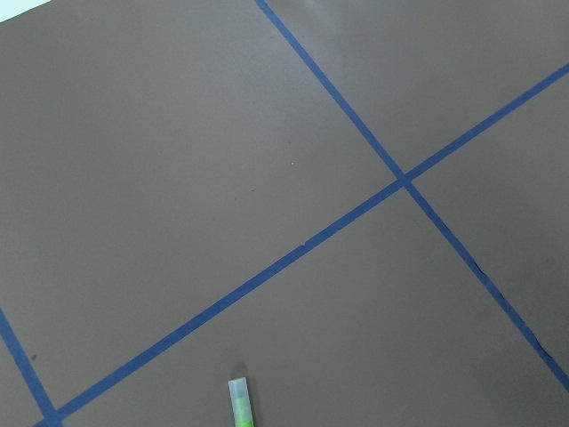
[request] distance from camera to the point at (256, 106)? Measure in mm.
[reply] 460
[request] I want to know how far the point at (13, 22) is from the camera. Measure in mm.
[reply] 460
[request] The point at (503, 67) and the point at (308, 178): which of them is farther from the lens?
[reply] point at (503, 67)
